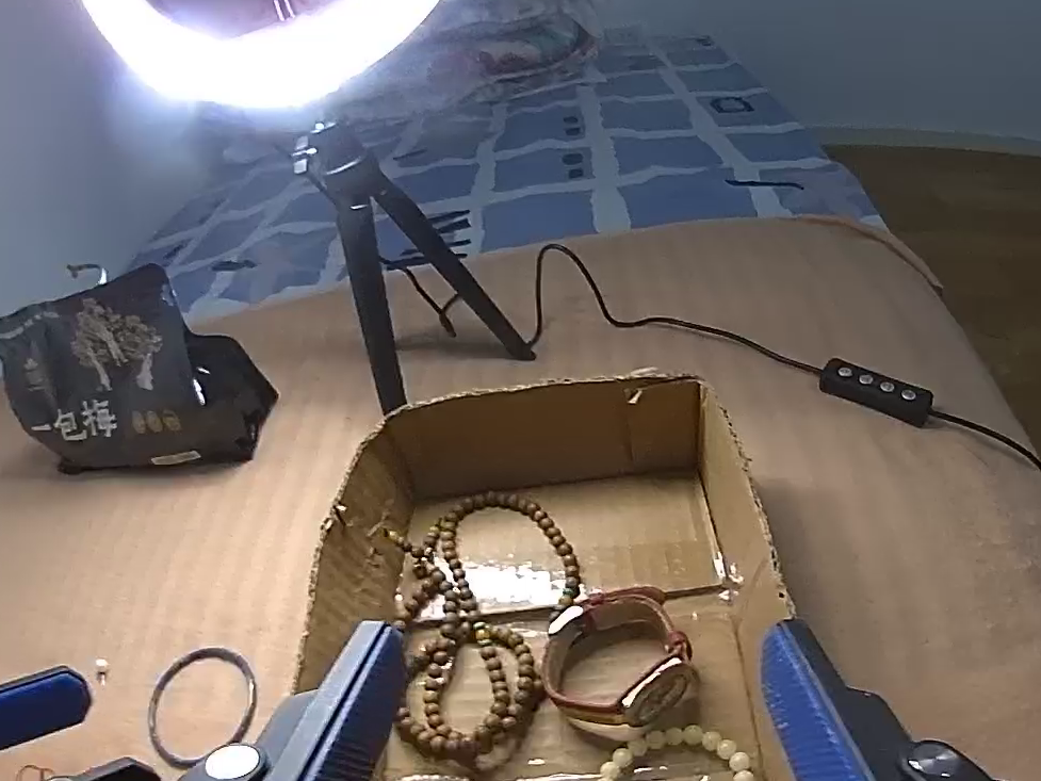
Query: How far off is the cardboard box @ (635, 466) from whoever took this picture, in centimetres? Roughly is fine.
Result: 33 cm.
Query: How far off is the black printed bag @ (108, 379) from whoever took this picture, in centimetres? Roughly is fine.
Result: 37 cm.
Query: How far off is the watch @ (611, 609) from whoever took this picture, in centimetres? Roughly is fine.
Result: 27 cm.
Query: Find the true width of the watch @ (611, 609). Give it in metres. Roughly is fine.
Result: 0.06 m.
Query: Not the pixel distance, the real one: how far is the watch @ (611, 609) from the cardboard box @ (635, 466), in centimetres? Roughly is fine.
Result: 9 cm.
